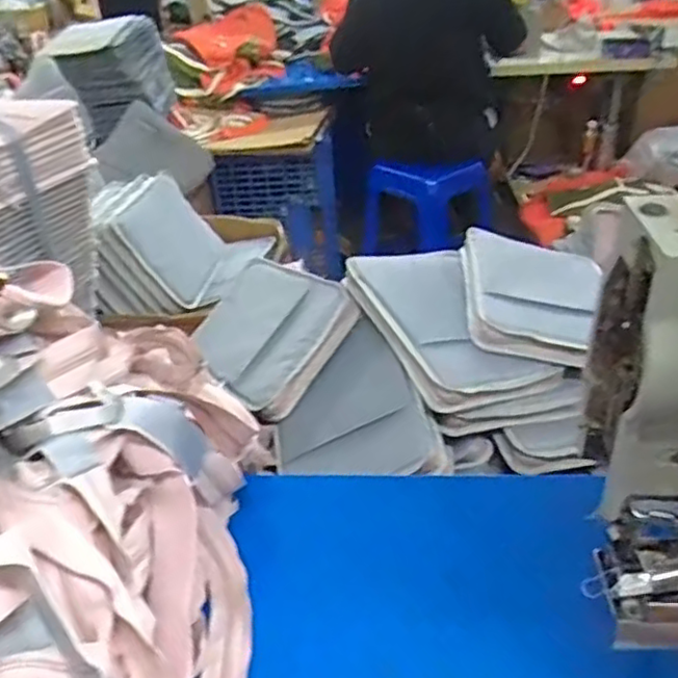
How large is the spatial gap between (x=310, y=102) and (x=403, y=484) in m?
1.94

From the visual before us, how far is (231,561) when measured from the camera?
24.96 inches

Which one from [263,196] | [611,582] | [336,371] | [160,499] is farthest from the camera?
[263,196]

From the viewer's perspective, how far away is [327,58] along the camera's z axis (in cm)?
257.1

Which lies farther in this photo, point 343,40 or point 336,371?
point 343,40

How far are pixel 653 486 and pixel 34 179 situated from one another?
0.80 meters

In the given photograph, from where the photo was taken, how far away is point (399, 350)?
0.92m

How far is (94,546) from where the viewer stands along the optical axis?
1.434ft

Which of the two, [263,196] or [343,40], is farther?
[263,196]

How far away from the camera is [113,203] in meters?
1.38

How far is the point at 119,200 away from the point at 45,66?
4.107ft

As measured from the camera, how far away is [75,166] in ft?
3.16

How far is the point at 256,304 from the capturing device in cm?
111.6

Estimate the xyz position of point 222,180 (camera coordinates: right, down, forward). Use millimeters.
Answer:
(-398, -539, 2381)

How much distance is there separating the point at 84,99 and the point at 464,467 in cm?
180.1

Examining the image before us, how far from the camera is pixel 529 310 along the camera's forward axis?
0.98 meters

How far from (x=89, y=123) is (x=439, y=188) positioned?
1154mm

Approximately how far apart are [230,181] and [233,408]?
5.769 feet

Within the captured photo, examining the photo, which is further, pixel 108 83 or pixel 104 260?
pixel 108 83

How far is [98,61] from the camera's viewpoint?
7.021 feet

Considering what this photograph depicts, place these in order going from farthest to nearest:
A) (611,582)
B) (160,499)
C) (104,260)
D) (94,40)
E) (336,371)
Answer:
(94,40) → (104,260) → (336,371) → (160,499) → (611,582)

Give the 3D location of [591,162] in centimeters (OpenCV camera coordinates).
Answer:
(95.0, -66.4, 263.6)

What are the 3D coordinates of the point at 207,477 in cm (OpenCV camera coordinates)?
(-11.5, 12.1, 61.2)
